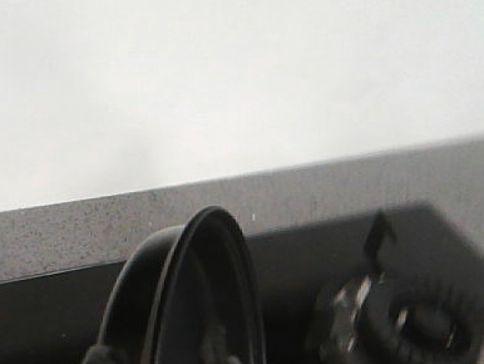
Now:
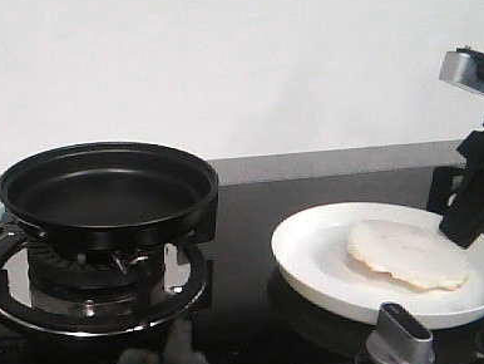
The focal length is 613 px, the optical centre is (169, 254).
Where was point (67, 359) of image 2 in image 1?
out of view
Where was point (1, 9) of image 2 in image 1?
out of view
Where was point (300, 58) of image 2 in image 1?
[177, 89]
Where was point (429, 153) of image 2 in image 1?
[321, 191]
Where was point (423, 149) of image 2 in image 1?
[315, 184]
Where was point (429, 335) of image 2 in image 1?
out of view
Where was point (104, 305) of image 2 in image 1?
out of view
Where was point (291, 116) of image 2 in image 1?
[166, 150]
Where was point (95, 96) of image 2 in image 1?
out of view
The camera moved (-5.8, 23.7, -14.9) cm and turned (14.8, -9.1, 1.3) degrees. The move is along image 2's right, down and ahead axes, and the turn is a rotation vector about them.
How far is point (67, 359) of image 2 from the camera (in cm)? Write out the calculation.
Same point in image 1: out of view, so can't triangulate
Depth by eye ≈ 40.7 cm
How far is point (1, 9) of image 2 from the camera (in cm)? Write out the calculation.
Same point in image 1: out of view, so can't triangulate
Depth by eye ≈ 64.4 cm
